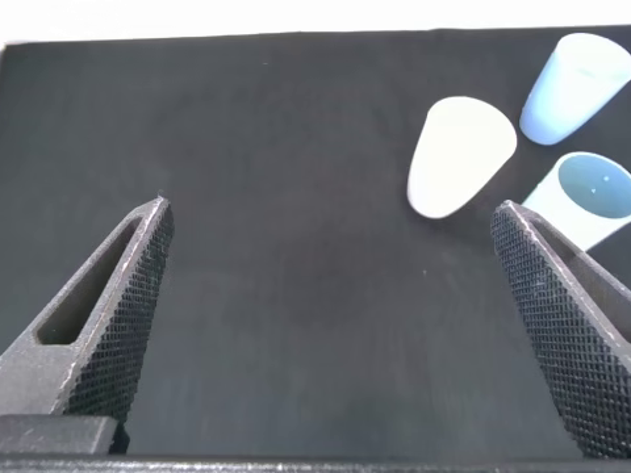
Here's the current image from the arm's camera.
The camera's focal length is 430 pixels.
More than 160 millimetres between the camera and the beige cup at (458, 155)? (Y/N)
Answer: Y
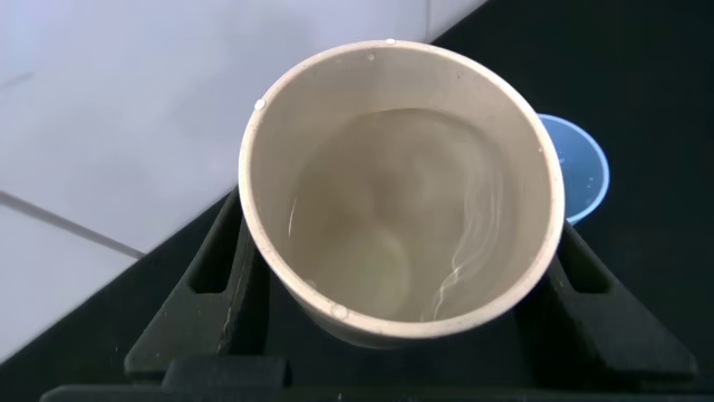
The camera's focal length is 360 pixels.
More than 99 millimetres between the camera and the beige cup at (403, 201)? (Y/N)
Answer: Y
